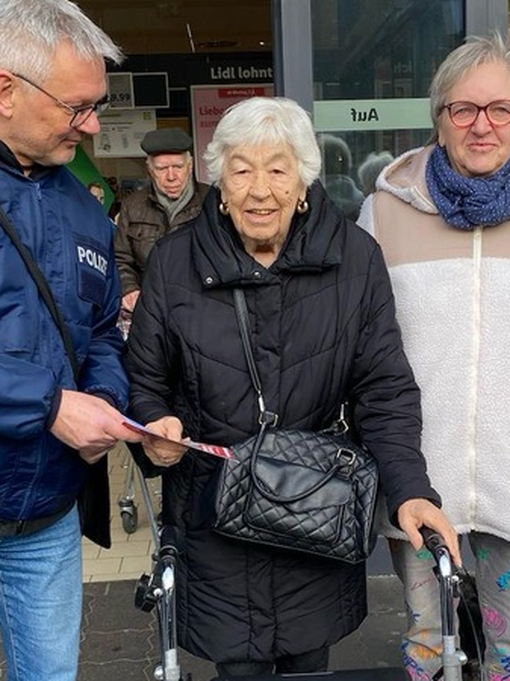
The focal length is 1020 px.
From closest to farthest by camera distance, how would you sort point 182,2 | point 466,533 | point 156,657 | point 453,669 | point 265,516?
point 453,669
point 265,516
point 466,533
point 156,657
point 182,2

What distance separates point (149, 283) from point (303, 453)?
0.58 m

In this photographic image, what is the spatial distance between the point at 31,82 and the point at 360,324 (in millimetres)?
956

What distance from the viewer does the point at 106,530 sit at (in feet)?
9.10

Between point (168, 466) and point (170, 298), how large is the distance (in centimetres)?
42

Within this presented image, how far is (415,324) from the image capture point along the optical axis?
2.76 meters

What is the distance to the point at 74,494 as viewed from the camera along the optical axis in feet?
8.46

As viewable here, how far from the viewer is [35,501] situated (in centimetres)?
243

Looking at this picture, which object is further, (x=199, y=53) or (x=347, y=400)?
(x=199, y=53)

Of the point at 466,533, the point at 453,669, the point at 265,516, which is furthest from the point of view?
the point at 466,533

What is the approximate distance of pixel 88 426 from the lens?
2245mm

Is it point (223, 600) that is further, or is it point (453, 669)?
point (223, 600)

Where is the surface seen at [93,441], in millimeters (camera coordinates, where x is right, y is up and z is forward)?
(-357, -224, 2261)

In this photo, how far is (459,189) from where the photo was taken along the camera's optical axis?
8.80ft

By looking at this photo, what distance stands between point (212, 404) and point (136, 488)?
369 centimetres

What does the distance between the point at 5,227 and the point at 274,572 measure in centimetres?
106

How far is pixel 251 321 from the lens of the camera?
2.51 metres

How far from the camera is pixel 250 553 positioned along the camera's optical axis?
2547 millimetres

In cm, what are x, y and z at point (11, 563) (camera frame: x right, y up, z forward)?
(-61, -56, 256)

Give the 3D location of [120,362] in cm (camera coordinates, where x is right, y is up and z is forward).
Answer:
(-34, -6, 264)

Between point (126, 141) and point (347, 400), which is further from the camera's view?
point (126, 141)

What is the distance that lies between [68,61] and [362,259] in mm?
836

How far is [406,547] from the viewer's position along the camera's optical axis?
2.82 metres
